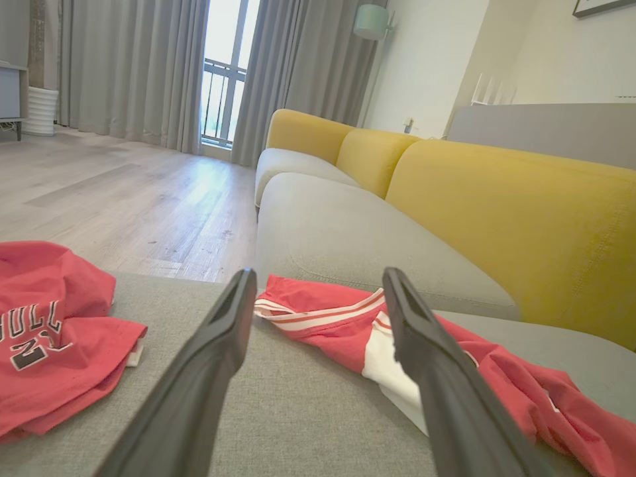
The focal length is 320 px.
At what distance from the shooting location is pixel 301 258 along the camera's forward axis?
637 millimetres

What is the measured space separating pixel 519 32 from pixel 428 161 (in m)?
1.056

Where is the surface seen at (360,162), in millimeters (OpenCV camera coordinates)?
(279, -502, 2170)

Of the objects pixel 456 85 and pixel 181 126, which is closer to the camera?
pixel 456 85

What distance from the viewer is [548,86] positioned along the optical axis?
1550 mm

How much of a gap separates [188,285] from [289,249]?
1.046 ft

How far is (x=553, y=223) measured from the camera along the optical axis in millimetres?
736

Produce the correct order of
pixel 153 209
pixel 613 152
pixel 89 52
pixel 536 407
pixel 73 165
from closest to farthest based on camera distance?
1. pixel 536 407
2. pixel 613 152
3. pixel 153 209
4. pixel 73 165
5. pixel 89 52

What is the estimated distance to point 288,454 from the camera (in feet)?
0.657

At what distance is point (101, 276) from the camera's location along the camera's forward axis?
0.296 meters

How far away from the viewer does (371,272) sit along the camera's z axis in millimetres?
639

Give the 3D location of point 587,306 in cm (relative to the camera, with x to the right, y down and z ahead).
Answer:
(58.0, 14.6, 67.3)

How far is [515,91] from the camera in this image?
5.764 ft

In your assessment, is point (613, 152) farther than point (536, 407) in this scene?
Yes

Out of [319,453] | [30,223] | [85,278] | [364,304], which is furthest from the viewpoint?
[30,223]

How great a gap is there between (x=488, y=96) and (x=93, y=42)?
3422 mm

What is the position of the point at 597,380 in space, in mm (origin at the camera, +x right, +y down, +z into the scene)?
(349, 177, 383)

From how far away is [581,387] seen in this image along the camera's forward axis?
1.161 feet

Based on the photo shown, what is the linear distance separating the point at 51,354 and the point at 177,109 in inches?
142.84

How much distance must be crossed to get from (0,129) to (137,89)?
47.32 inches

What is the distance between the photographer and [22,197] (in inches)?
54.23

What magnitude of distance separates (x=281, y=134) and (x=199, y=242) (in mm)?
1604

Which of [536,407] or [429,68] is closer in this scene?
[536,407]
